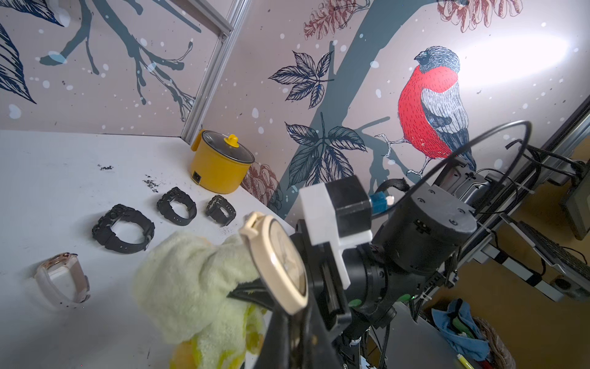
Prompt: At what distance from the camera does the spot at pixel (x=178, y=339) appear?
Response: 16.0 centimetres

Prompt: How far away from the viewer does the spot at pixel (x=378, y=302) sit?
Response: 21.1 centimetres

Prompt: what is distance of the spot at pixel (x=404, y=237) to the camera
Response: 18.8 centimetres

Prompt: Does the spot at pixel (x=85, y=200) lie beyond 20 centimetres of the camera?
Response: yes

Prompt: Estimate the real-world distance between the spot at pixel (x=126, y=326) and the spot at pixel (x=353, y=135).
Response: 64.9 centimetres

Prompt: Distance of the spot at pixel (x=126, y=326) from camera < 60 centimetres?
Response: yes

